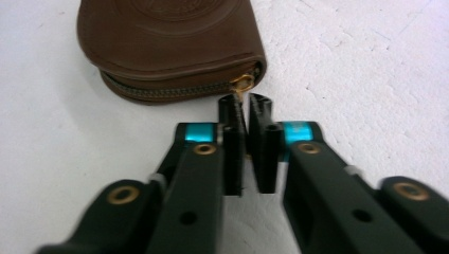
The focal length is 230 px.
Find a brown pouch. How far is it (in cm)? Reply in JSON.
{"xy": [174, 50], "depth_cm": 9.6}
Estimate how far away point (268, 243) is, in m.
0.090
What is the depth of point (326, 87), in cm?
12.5
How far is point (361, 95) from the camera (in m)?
0.124
